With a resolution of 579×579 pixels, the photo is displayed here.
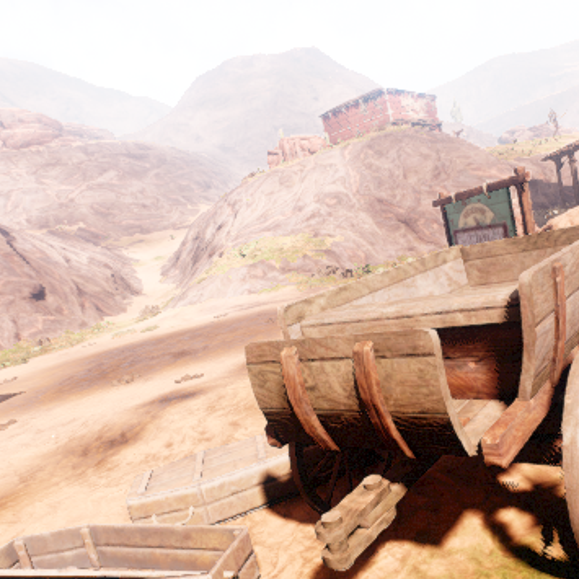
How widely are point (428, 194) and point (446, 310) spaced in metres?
29.7

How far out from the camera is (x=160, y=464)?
5.88 metres

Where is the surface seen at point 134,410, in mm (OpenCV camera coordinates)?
(-2314, 1867, 8275)

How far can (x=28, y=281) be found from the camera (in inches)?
1219

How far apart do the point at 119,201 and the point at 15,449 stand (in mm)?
56719

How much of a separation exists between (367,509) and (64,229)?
57.4m

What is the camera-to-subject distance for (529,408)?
2290 millimetres

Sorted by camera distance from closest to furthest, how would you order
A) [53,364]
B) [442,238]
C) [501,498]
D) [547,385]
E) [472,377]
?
[547,385] → [472,377] → [501,498] → [53,364] → [442,238]

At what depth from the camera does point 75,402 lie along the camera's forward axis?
36.0 feet

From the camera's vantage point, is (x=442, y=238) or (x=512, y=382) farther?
(x=442, y=238)

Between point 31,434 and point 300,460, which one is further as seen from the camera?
point 31,434

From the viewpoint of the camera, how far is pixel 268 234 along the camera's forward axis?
31.4 metres

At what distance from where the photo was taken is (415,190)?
102 feet

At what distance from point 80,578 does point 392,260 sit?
25.0m

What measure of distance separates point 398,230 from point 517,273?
24.6 meters

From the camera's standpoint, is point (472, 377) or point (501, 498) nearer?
point (472, 377)

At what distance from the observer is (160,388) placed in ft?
32.6

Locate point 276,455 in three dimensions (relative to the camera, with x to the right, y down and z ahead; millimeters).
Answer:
(-86, 1352, 4205)

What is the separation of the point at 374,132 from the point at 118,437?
105 ft

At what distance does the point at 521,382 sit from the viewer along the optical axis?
2331mm

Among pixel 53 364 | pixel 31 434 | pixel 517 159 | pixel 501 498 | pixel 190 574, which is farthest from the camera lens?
pixel 517 159

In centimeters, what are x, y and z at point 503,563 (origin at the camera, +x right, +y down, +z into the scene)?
(120, 154, 272)

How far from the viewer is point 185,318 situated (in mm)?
23892
